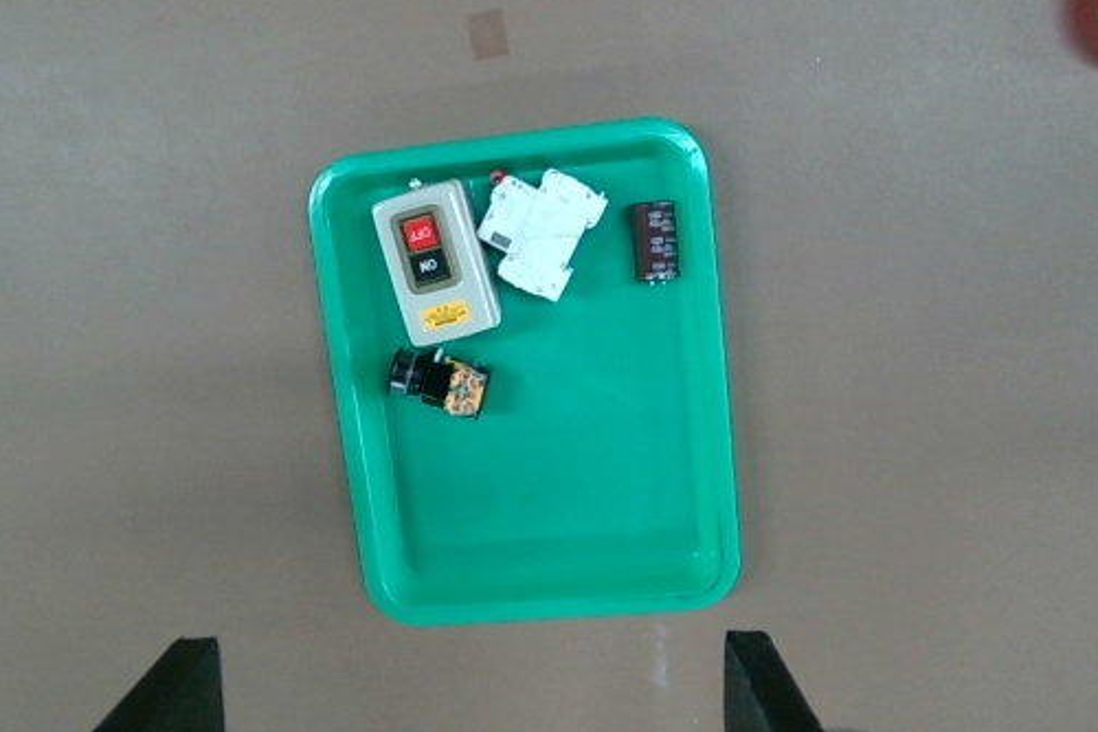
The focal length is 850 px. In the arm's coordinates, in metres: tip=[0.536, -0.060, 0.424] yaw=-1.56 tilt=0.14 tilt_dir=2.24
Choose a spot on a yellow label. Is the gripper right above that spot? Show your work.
Yellow label: pixel (449, 313)
Going straight down, the gripper lands at: (589, 308)
Error right in the image ≈ -0.087 m
Error up in the image ≈ 0.005 m
Image right, in the arm's axes = (cos(yaw), sin(yaw)) = (cos(-1.56), sin(-1.56)) = (0.011, -1.000)
Image up, in the arm's axes = (-sin(yaw), cos(yaw)) = (1.000, 0.011)
Move = error right × image right + error up × image up = -0.087 × (0.011, -1.000) + 0.005 × (1.000, 0.011) = (0.004, 0.087) m
New position = tip + move = (0.536, -0.060) + (0.004, 0.087) = (0.540, 0.027) m
Distance to move = √(0.004² + 0.087²) = 0.087 m
Lined up (within 0.02 m)? 0.087 ≥ 0.02, so no
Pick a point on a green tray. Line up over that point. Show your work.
Green tray: pixel (580, 500)
Going straight down, the gripper lands at: (589, 308)
Error right in the image ≈ -0.005 m
Error up in the image ≈ -0.137 m
Image right, in the arm's axes = (cos(yaw), sin(yaw)) = (cos(-1.56), sin(-1.56)) = (0.011, -1.000)
Image up, in the arm's axes = (-sin(yaw), cos(yaw)) = (1.000, 0.011)
Move = error right × image right + error up × image up = -0.005 × (0.011, -1.000) + (-0.137) × (1.000, 0.011) = (-0.137, 0.003) m
New position = tip + move = (0.536, -0.060) + (-0.137, 0.003) = (0.399, -0.057) m
Distance to move = √((-0.137)² + 0.003²) = 0.137 m
Lined up already (within 0.02 m)? 0.137 ≥ 0.02, so no
